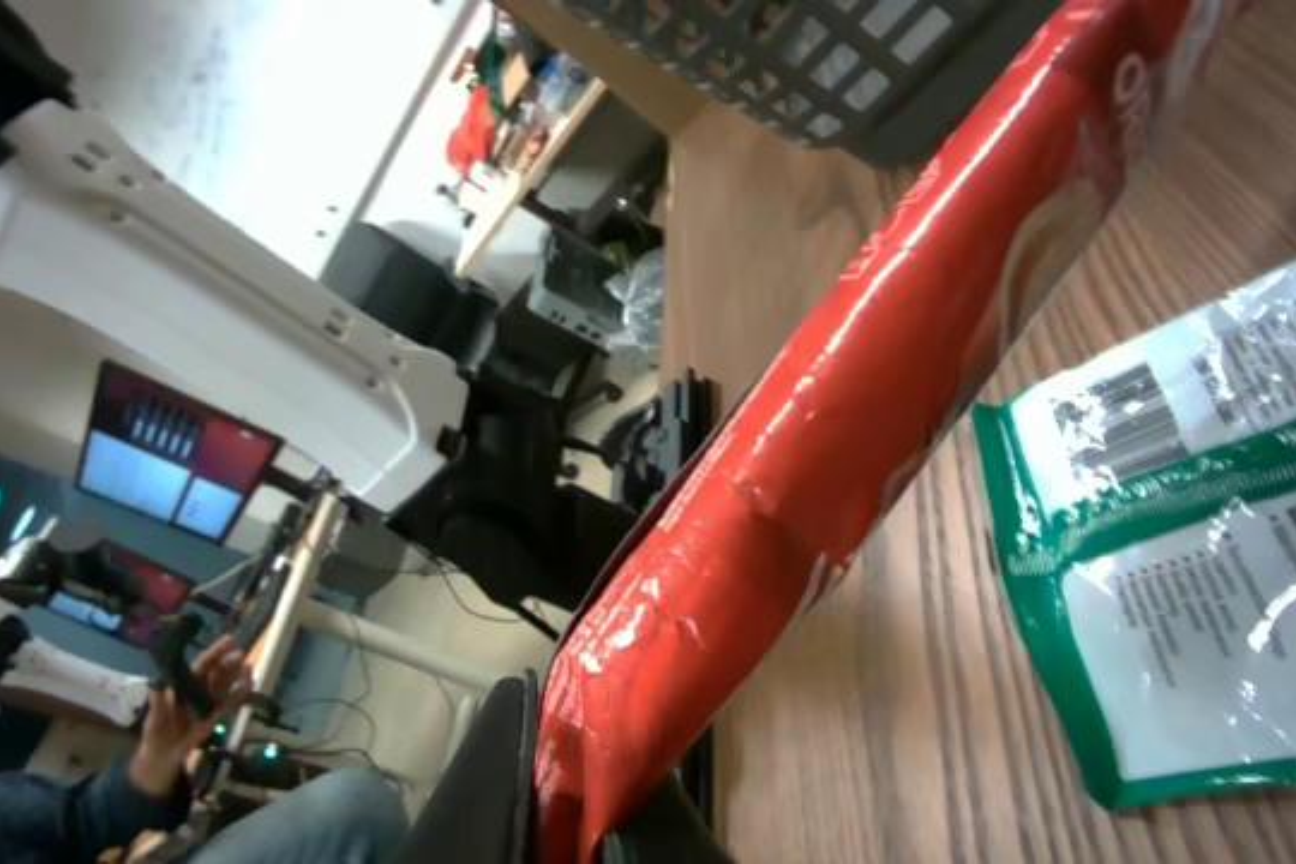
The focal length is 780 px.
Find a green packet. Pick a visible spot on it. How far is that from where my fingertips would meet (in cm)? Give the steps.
Where the fingertips would meet: at (561, 716), depth ~ 9.5 cm
Green packet: at (1160, 457), depth ~ 22.5 cm
Ahead = object depth - fingertip depth = 22.5 - 9.5 = 13.0 cm
Right of the fingertips ~ 17.4 cm
Down from the fingertips ~ -2.7 cm
Distance = sqrt(ahead**2 + right**2 + down**2) = sqrt(13.0**2 + 17.4**2 + (-2.7)**2) = 21.9 cm
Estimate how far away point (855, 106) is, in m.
0.402
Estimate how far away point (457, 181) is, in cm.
231.4
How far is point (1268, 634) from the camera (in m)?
0.188
